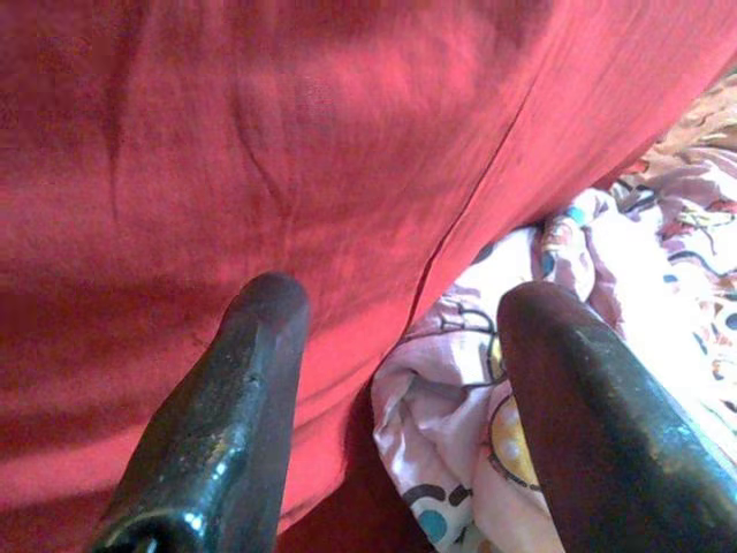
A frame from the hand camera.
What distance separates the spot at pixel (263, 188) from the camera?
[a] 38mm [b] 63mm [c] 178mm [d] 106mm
d

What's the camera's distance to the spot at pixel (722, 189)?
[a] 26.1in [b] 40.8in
a

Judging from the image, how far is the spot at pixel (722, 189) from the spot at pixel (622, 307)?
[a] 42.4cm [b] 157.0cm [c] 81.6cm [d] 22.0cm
a

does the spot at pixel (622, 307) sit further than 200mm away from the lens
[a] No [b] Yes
b

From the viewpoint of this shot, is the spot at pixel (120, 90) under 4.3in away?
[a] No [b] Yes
b

